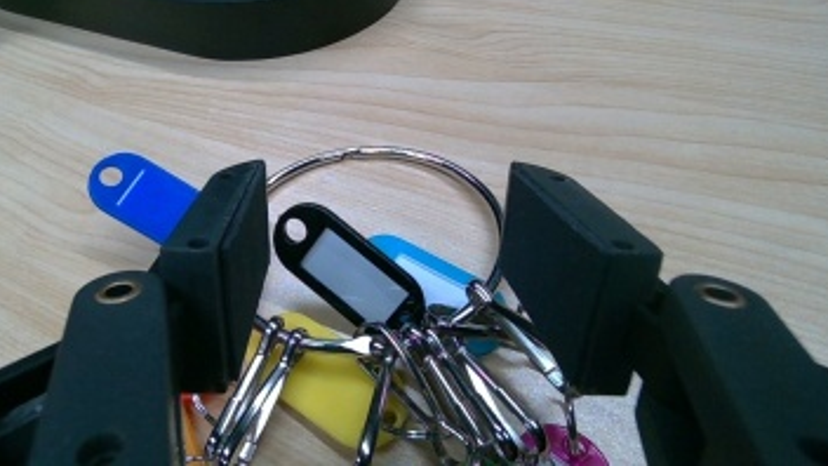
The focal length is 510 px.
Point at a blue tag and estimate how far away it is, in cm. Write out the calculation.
Location: (139, 194)
Edges: (122, 220), (154, 165)
Size in the image = √((154 - 122)² + (220 - 165)²) = 64 px
True size ≈ 1.9 cm
Distance = focal length × true size / size in the image = 510 × 1.9 / 64 = 15.1 cm
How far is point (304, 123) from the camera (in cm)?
20.6
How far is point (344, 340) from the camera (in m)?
0.126
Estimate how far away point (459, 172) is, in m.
0.175
